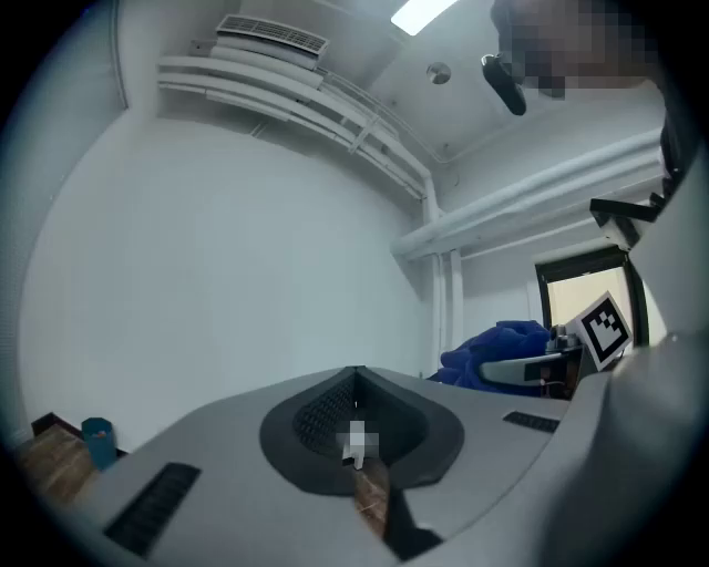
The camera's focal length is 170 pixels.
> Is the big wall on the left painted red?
No, it's whitish.
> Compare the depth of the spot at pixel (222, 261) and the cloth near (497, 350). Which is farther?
The spot at pixel (222, 261) is further.
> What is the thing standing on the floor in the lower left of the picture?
It looks like a small teal bin.
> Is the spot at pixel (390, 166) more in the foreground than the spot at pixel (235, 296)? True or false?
false
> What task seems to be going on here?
Unclear, perhaps setting up or handling the gripper
